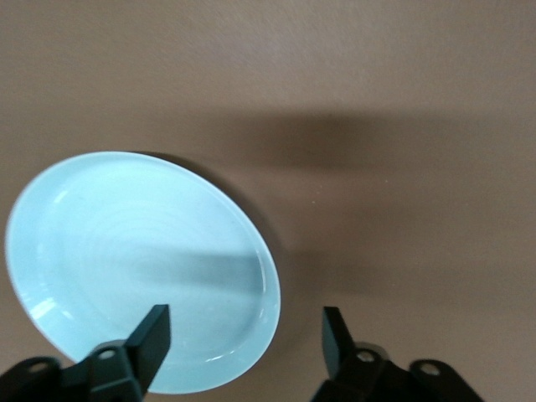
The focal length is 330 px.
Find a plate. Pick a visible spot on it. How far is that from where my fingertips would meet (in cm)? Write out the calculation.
Where the fingertips would meet: pixel (248, 320), depth ≈ 16.4 cm
Plate: pixel (126, 259), depth ≈ 22.5 cm
Forward = object depth - fingertip depth = 22.5 - 16.4 = 6.1 cm
Right of the fingertips ≈ -9.0 cm
Down from the fingertips ≈ -2.0 cm
Total distance = √(forward² + right² + down²) = √(6.1² + (-9.0)² + (-2.0)²) = 11.1 cm
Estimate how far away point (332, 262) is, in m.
0.208
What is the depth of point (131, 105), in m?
0.190
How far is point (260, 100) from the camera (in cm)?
18.0
